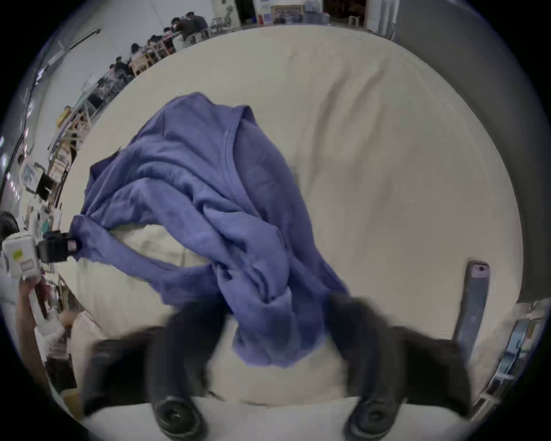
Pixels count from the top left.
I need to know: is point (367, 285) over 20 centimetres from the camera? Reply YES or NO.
NO.

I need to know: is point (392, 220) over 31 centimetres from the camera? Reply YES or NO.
NO.

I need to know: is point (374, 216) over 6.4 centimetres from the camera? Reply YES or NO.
YES.

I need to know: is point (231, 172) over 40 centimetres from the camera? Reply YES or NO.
NO.

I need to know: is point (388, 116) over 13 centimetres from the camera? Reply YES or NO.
YES.

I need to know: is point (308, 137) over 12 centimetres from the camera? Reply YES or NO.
YES.

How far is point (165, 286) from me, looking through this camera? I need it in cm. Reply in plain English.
Around 16.3 centimetres.

